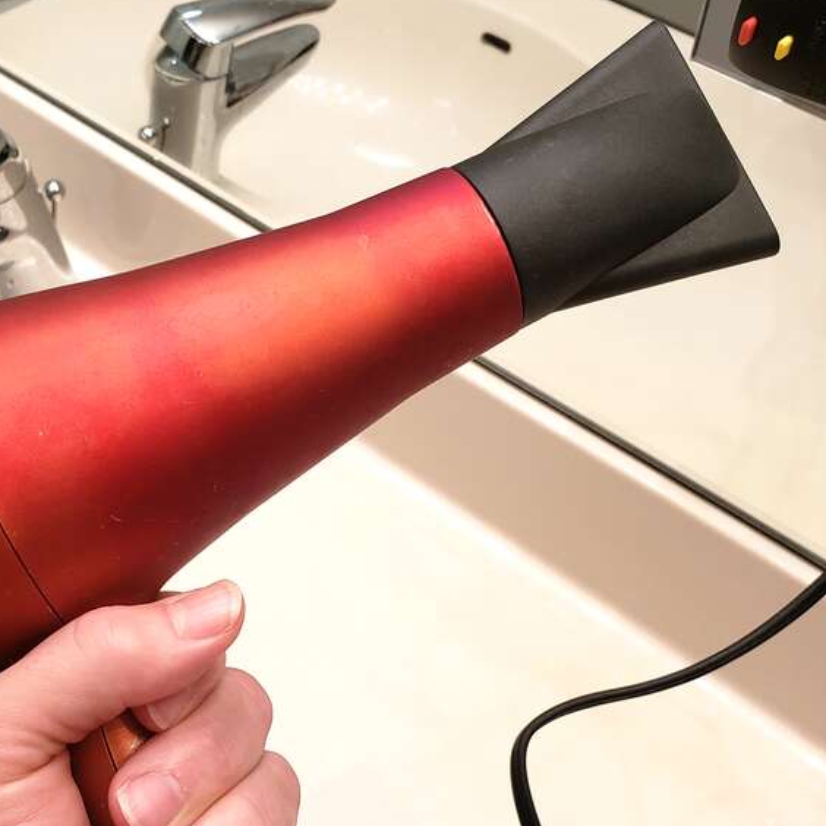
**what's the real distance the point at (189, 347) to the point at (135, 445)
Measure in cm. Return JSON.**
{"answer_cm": 2.5}

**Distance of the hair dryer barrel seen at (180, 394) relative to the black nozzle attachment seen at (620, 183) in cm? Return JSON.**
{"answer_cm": 11.2}

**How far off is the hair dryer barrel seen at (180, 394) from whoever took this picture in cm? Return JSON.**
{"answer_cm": 29.8}

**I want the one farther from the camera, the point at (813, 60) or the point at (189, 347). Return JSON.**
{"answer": "point at (813, 60)"}

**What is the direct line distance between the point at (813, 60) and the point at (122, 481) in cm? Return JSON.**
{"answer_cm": 27.8}

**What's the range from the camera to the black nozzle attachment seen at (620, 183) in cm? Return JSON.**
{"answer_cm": 30.7}

